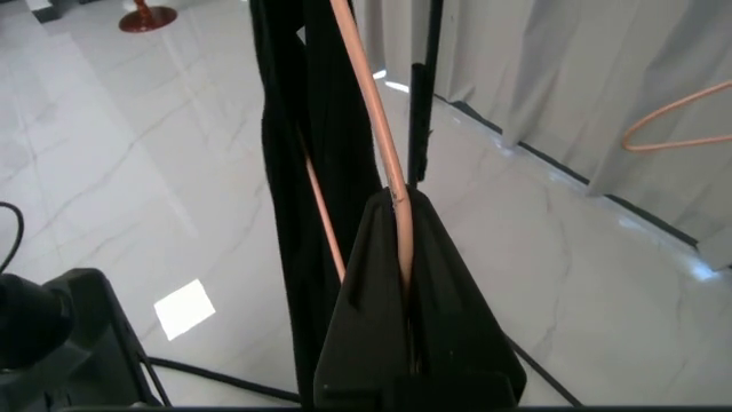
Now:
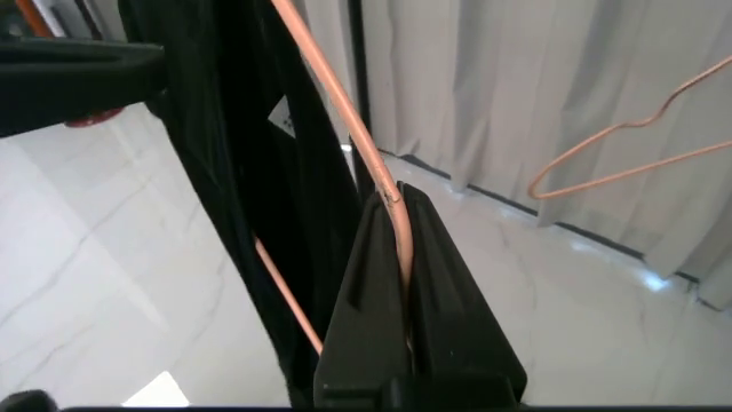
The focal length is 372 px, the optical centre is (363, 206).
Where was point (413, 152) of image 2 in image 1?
[466, 100]
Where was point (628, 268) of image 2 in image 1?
[677, 253]
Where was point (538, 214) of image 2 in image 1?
[589, 183]
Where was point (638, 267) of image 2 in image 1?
[689, 254]
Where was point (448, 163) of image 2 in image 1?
[503, 116]
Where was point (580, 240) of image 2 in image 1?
[629, 217]
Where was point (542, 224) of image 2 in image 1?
[592, 194]
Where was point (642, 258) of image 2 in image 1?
[695, 244]
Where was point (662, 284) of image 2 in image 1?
[711, 275]
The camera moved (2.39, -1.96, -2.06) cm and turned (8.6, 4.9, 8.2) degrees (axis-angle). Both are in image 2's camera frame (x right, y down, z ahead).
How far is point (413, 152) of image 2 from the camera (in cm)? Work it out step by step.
Same point in image 1: (466, 100)
Lens distortion: small
Corrected for the turn = (466, 100) rotated by (-8.6, -4.9, -8.2) degrees = (418, 149)
Disparity in x = 418 - 413 = 5 px, too small to triangulate
Estimated depth ≈ 184.8 cm
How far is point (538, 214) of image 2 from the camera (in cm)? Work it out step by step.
Same point in image 1: (589, 183)
Lens distortion: small
Corrected for the turn = (589, 183) rotated by (-8.6, -4.9, -8.2) degrees = (545, 210)
Disparity in x = 545 - 538 = 7 px, too small to triangulate
Estimated depth ≈ 144.9 cm
